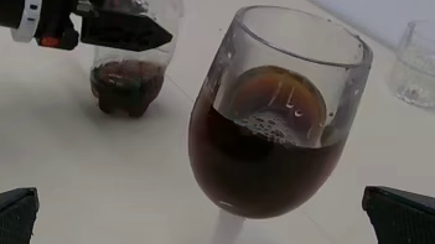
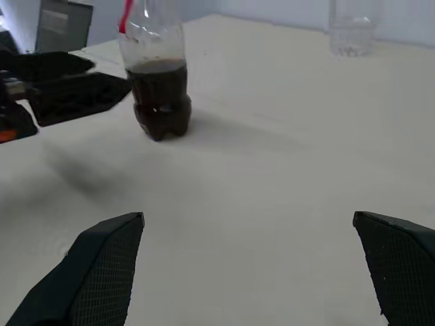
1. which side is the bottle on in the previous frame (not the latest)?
Left
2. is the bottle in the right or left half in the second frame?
Left
